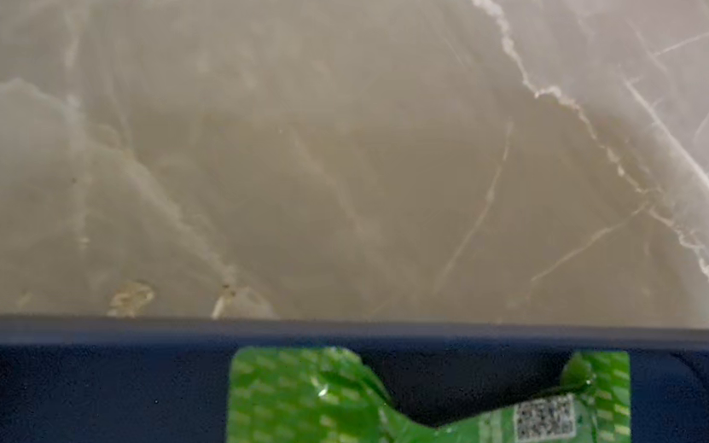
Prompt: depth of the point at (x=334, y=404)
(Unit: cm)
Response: 11.6cm

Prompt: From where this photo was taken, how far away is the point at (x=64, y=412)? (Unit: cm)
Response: 12.9cm

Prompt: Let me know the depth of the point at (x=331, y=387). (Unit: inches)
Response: 4.6in

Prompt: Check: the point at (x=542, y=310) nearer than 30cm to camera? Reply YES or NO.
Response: YES

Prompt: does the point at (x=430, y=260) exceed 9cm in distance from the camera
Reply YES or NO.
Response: YES

